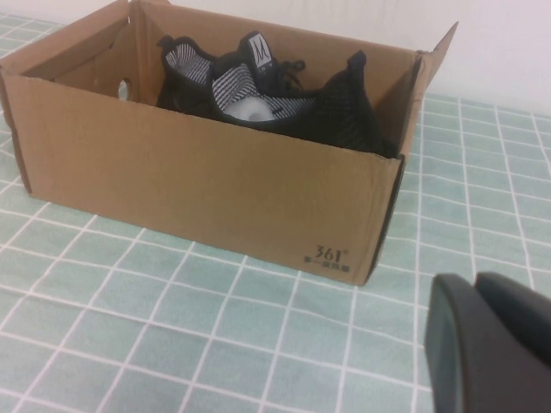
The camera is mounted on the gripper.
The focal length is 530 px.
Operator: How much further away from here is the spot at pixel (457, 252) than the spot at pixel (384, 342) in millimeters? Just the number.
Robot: 87
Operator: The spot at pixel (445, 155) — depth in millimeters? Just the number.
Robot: 591
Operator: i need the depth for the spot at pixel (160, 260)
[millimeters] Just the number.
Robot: 420
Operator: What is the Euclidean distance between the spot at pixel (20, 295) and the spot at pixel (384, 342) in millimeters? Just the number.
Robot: 260
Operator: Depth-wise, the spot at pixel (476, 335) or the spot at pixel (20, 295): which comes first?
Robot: spot at pixel (476, 335)
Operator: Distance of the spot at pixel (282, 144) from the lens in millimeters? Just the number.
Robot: 366
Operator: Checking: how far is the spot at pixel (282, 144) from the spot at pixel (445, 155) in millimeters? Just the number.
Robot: 291
